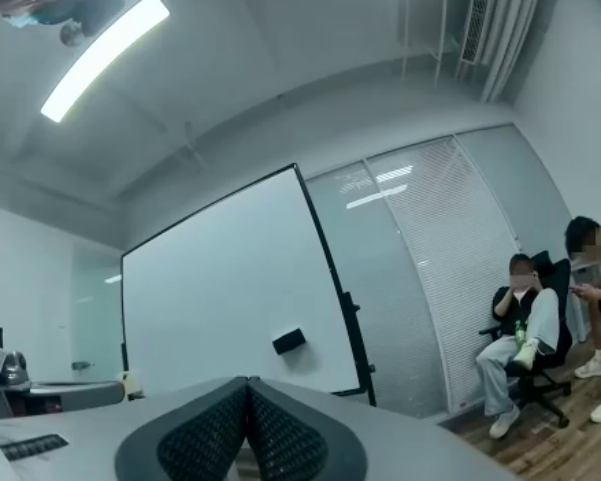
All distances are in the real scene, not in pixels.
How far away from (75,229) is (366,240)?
10.327 ft

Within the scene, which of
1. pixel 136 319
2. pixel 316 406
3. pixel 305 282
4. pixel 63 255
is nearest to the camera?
pixel 316 406

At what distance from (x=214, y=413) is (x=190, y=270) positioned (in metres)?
0.897

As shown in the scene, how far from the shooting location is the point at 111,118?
1.516 meters

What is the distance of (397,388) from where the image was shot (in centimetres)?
136.7

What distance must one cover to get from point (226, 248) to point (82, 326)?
1995 millimetres

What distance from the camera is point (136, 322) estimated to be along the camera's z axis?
0.815 meters

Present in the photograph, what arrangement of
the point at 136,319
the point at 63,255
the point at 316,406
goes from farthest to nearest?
the point at 63,255 → the point at 136,319 → the point at 316,406

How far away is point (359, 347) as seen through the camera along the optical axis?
1.961 feet

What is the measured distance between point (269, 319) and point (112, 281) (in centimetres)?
227.6

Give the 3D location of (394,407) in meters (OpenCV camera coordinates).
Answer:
(0.824, 1.260, 1.319)

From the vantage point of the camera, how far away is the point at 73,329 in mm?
1099

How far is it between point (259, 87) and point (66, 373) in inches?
137.66

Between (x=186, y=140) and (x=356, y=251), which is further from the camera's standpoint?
(x=186, y=140)

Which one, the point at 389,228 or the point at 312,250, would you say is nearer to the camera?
the point at 312,250

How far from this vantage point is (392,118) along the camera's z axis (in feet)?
7.039

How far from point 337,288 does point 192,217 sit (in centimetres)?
74.9

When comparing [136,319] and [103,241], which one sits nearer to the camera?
[136,319]

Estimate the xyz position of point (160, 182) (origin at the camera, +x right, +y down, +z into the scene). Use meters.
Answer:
(-1.926, -0.891, 2.497)

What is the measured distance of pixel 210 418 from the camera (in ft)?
0.188

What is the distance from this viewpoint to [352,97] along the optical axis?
2335 mm

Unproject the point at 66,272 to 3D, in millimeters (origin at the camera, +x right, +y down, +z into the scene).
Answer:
(-2350, 236, 1252)

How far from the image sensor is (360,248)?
5.829 ft
